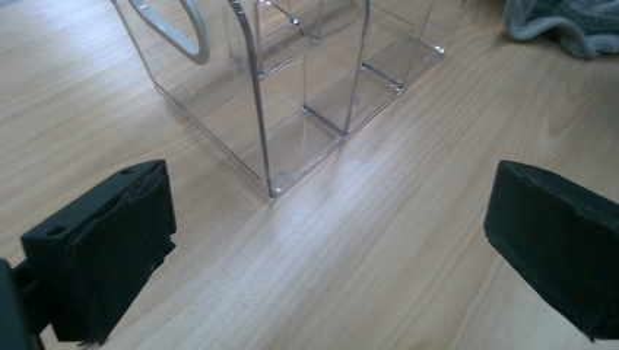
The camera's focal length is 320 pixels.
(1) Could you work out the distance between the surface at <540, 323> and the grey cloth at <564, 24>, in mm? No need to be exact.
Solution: about 299mm
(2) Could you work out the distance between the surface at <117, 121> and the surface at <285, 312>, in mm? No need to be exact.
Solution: about 202mm
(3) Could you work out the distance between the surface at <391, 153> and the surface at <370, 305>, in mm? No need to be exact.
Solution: about 117mm
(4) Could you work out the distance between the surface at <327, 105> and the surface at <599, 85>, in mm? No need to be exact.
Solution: about 267mm
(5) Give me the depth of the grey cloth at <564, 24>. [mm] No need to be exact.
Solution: about 318mm
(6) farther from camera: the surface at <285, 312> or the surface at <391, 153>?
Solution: the surface at <391, 153>
